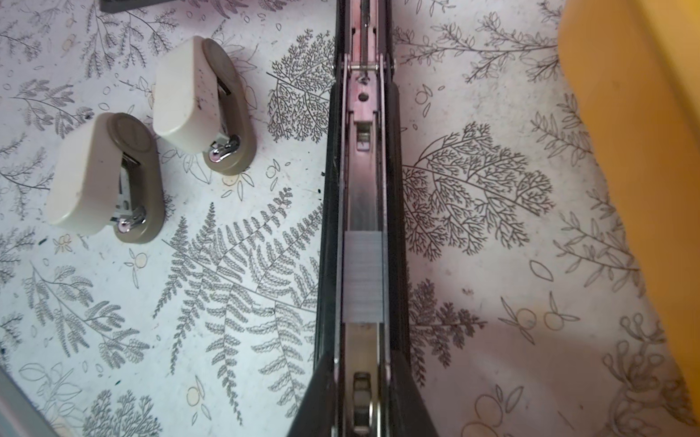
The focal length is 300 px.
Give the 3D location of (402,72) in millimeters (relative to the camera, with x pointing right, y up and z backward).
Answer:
(26, 67, -143)

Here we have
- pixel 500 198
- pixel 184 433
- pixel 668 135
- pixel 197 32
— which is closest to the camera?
pixel 668 135

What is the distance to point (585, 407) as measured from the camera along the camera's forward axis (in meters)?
0.102

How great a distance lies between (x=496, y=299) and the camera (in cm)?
11.5

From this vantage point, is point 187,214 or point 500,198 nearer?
point 500,198

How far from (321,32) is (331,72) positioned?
0.026m

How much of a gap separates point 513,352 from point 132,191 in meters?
0.196

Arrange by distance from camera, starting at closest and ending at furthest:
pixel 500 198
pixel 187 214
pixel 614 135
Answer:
pixel 614 135 < pixel 500 198 < pixel 187 214

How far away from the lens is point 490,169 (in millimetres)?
123

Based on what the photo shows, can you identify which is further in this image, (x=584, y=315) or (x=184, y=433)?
(x=184, y=433)

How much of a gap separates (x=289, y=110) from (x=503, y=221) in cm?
11.7

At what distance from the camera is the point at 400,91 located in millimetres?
141

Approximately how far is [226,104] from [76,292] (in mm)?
135

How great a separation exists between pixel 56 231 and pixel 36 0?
8.19 inches

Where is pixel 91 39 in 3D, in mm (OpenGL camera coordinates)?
(-192, 125, -224)

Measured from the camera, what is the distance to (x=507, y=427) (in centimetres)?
10.8

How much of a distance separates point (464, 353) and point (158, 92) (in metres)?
0.166

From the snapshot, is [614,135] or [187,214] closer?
[614,135]

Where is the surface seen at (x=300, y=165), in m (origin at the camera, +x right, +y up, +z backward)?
(-0.024, 0.025, -0.151)

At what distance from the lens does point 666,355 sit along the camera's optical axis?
3.82 inches

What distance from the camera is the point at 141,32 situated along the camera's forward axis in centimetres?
20.8

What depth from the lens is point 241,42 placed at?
0.583 ft

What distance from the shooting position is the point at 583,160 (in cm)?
11.3
